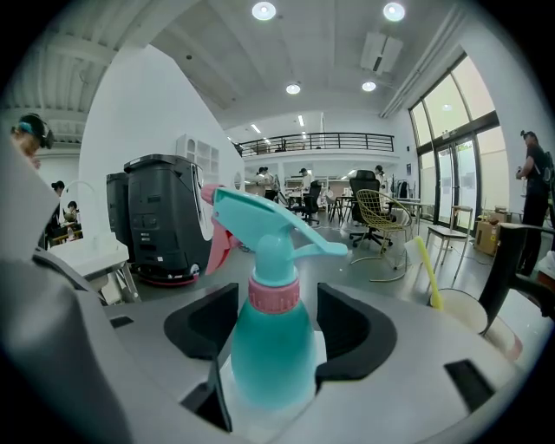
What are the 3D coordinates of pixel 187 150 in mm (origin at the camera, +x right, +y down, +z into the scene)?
(-1595, -1254, 1938)

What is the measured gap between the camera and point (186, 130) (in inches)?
77.21

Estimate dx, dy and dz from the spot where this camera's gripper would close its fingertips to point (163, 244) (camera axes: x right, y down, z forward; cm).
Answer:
(-83.7, 13.7, 68.7)

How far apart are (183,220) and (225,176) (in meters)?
2.567

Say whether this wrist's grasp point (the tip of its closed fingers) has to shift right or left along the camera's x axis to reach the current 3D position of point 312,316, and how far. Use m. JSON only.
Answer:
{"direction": "right", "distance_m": 0.231}

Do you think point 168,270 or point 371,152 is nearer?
point 168,270

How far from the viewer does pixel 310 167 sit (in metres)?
5.452

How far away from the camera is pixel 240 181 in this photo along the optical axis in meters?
4.064

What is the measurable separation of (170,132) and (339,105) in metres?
6.050

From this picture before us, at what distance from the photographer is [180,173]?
0.865 m

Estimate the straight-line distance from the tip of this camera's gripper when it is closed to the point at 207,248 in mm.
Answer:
1317

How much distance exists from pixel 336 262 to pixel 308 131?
20.127 feet

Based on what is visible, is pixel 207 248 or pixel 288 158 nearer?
pixel 207 248

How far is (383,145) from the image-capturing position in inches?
164.44

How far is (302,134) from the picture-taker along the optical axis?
5.141 metres

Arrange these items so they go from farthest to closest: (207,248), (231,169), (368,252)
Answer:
(231,169), (368,252), (207,248)

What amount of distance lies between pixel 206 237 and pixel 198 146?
6.697 feet

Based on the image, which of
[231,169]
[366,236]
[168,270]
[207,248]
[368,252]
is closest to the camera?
[168,270]

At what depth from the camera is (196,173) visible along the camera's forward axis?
1.083m

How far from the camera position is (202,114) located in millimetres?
2269

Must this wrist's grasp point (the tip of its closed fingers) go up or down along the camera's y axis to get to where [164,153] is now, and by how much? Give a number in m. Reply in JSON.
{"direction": "up", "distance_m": 1.168}

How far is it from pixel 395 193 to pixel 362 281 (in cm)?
523.2

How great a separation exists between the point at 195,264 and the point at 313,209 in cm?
263.5

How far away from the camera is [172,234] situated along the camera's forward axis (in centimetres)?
81.6

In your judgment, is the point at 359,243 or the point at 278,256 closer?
the point at 278,256

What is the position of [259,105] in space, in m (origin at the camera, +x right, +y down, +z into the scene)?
(-0.693, -4.890, 4.511)

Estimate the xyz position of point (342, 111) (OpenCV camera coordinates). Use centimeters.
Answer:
(283.8, -459.5, 423.5)
